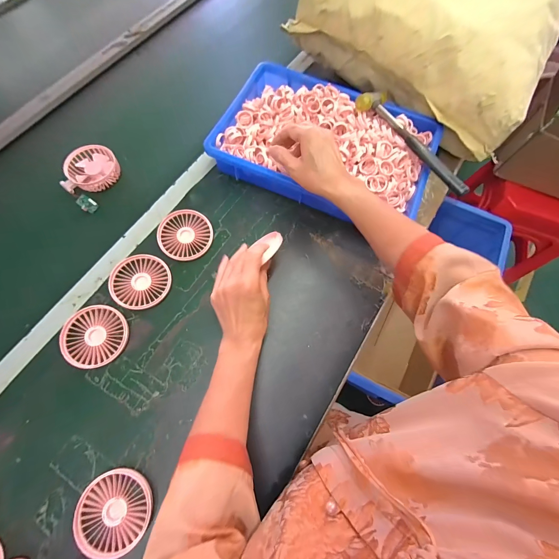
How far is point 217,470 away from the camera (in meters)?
0.268

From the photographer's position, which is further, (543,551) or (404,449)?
(404,449)

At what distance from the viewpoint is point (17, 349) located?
15.29 inches

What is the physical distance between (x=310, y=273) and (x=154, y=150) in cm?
63.9

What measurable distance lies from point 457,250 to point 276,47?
100.0cm

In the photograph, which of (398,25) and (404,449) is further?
(398,25)

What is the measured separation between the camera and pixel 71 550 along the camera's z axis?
12.23 inches

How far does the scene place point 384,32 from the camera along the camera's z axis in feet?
1.441

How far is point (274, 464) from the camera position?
359 mm

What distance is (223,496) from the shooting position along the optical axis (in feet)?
0.861

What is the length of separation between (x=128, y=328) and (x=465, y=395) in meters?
0.424

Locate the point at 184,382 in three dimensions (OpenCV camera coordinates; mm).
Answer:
(-137, 149, 381)

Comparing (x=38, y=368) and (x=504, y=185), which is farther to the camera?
(x=504, y=185)

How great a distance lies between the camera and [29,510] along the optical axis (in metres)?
0.323

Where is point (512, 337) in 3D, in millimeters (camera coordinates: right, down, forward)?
(200, 50, 226)

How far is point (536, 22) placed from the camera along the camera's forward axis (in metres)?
0.400

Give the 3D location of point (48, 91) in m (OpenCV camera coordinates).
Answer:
(-0.504, -0.411, 0.576)

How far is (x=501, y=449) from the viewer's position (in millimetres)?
185

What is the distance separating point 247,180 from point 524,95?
0.466 meters

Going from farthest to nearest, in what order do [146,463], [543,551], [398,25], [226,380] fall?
[398,25] → [146,463] → [226,380] → [543,551]

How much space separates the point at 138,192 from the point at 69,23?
62.3cm

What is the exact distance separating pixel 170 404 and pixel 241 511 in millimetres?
164

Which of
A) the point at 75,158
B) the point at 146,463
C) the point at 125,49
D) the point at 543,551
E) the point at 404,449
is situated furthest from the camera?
the point at 125,49
